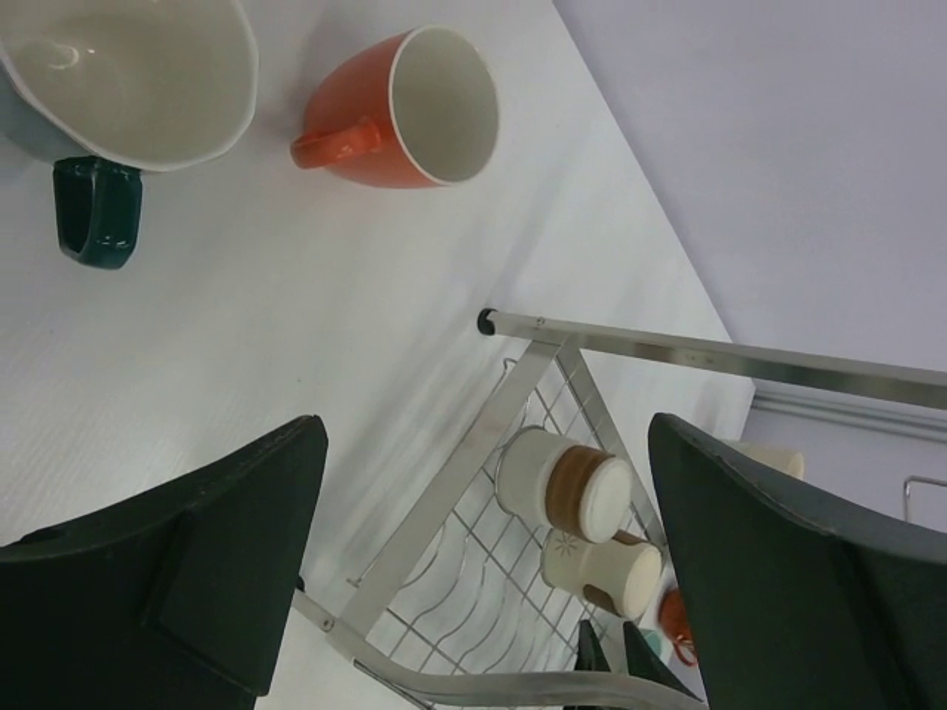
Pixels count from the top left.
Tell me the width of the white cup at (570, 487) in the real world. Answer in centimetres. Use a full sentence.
Measured across, the white cup at (570, 487) comes to 6.5 cm.
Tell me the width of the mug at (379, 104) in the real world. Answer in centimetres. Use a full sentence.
Measured across, the mug at (379, 104) comes to 7.6 cm.
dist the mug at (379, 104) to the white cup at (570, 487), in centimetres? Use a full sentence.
As the crow flies, the mug at (379, 104) to the white cup at (570, 487) is 28.1 cm.
